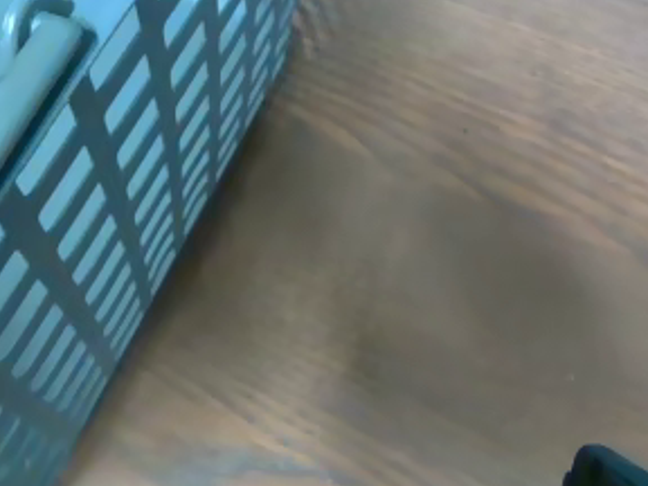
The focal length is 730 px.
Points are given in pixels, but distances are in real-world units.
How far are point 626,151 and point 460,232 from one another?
0.12m

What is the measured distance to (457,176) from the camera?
45.2 centimetres

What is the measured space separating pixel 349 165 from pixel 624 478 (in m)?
0.37

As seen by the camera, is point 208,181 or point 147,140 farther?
point 208,181

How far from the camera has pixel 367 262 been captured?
0.43 meters

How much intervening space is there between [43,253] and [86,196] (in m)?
0.02

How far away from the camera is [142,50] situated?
193mm

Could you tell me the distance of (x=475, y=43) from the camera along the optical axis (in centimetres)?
49.4

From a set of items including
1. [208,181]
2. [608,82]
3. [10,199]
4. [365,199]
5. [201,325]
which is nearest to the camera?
[10,199]

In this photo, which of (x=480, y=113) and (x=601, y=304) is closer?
(x=601, y=304)

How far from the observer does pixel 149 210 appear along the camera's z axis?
283 mm

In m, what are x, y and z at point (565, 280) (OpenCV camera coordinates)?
(0.135, 0.021, 0.428)

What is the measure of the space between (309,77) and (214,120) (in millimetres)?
168

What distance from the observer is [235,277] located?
1.370 feet

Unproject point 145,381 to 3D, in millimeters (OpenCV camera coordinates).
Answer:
(-98, 75, 391)

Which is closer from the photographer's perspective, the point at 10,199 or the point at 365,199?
the point at 10,199

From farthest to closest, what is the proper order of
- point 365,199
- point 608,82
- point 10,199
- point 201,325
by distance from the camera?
point 608,82 → point 365,199 → point 201,325 → point 10,199

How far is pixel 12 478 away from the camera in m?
0.28

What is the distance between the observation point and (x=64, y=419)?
1.033ft

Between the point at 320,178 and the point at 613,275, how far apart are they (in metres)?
0.18

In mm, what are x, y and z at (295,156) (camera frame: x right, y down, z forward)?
(-18, -54, 452)

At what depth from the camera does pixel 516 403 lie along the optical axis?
39.8cm

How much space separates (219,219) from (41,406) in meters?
0.18
